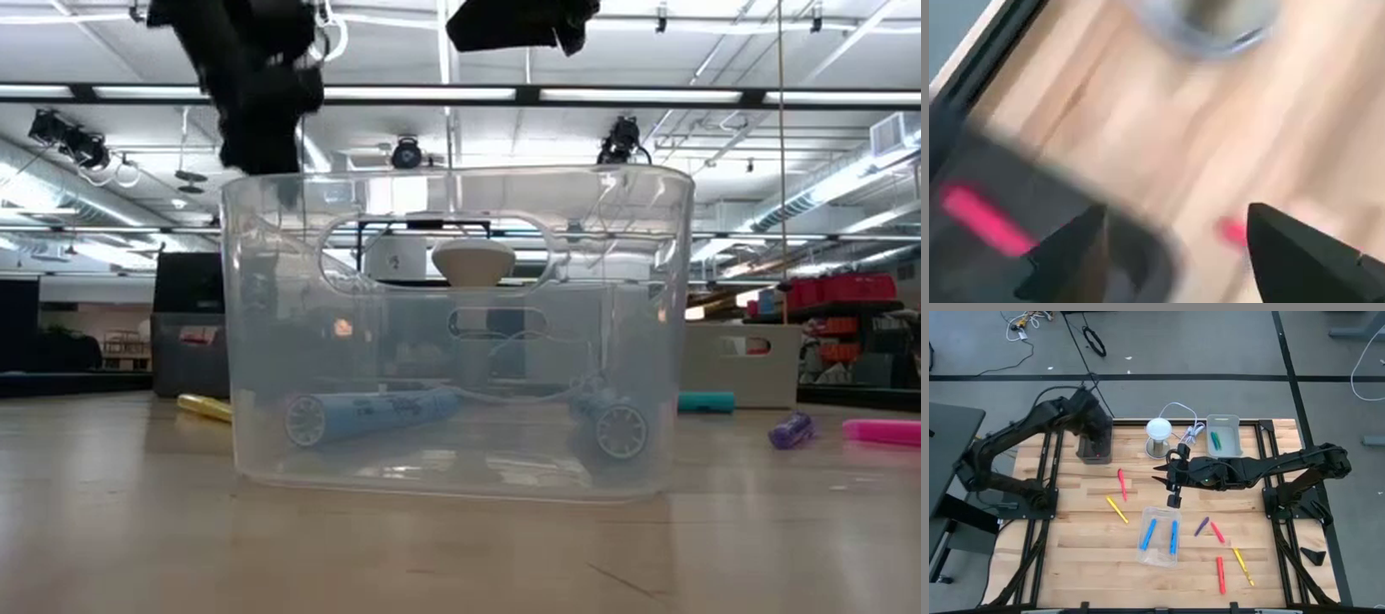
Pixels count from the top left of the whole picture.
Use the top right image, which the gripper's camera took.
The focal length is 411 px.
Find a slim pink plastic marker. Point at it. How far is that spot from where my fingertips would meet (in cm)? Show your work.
Where the fingertips would meet: pixel (1182, 225), depth: about 11.0 cm
Slim pink plastic marker: pixel (985, 222), depth: about 30.0 cm
Ahead = object depth - fingertip depth = 30.0 - 11.0 = 19.0 cm
Right of the fingertips: about -12.7 cm
Down from the fingertips: about 3.1 cm
Straight-line distance = sqrt(ahead^2 + right^2 + down^2) = sqrt(19.0^2 + (-12.7)^2 + 3.1^2) = 23.1 cm
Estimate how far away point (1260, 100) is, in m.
0.324
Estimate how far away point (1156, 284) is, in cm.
29.3
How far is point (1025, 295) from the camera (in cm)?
6.0
